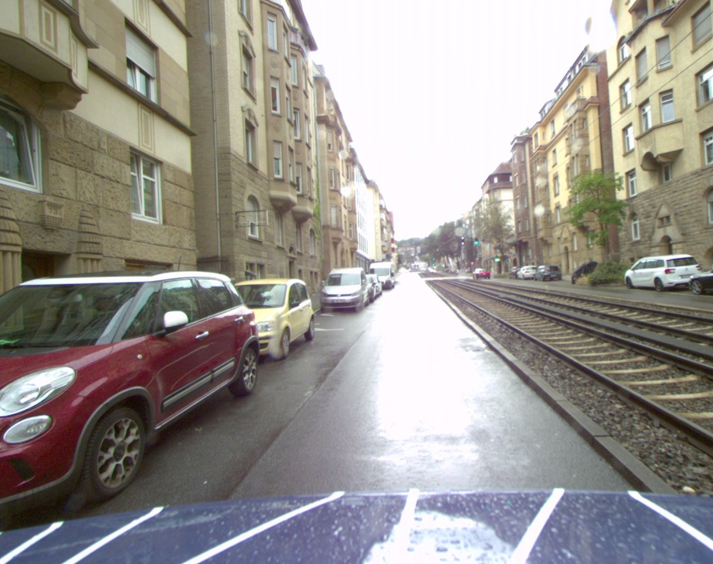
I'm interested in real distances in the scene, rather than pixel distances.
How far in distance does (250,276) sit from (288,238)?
7.07 meters

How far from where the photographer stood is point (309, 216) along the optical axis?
26725 millimetres

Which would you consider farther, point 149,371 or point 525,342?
point 525,342

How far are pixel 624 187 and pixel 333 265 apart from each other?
22655 millimetres

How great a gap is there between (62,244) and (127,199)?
2.35 metres

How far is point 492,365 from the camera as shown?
7.13 m

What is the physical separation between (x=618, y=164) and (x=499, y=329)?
27.3 metres

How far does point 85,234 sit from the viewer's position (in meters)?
9.66

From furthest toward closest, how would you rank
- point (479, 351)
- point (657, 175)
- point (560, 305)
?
point (657, 175) > point (560, 305) > point (479, 351)

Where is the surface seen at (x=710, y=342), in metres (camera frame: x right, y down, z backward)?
(7.42, 1.27, -7.98)

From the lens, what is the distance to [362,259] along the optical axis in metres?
57.7

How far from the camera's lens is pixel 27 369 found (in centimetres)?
354

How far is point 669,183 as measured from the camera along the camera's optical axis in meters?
24.0

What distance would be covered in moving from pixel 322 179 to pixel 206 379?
1299 inches

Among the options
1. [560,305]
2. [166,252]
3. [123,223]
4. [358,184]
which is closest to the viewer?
[123,223]

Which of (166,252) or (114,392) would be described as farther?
(166,252)

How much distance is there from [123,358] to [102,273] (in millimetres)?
7662

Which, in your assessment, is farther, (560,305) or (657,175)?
(657,175)

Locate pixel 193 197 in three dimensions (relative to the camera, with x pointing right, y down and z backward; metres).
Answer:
(-6.02, -3.22, -17.26)

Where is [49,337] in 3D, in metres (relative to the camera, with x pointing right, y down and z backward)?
(-3.15, 0.57, -5.01)

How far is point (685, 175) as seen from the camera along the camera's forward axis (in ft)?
74.0

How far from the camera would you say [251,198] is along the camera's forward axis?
1949 cm

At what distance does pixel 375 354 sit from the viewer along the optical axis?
29.0ft
